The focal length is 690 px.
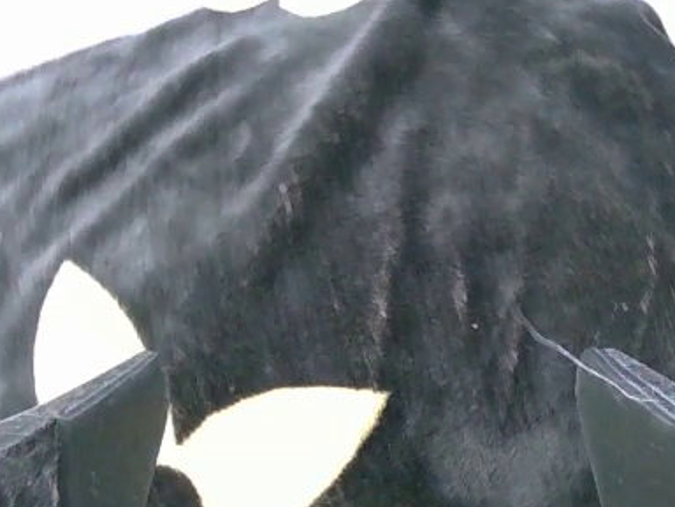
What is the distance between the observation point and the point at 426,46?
259 mm

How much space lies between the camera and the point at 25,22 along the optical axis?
1.700 feet

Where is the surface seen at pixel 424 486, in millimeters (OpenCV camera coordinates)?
(28, 75, 219)

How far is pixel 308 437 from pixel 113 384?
100mm

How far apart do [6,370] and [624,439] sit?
185 mm

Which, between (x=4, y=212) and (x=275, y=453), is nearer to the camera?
(x=275, y=453)

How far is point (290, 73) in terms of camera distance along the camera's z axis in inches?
10.47

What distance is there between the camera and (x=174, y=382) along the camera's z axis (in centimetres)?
21.1

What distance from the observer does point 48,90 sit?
294mm

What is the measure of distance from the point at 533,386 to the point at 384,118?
0.105 metres

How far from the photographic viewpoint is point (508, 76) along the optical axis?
0.816 feet

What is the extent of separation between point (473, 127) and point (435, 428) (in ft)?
0.339

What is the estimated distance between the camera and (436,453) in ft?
0.717

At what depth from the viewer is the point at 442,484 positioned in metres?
0.220

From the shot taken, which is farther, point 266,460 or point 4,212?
point 4,212

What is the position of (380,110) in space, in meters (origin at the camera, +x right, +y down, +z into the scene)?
(0.016, -0.050, 0.246)

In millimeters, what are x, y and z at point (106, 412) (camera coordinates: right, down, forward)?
(-39, 27, 119)

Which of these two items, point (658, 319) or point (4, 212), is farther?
point (4, 212)

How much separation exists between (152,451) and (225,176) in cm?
11.8

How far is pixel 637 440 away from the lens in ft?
0.354

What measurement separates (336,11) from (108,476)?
0.714 ft
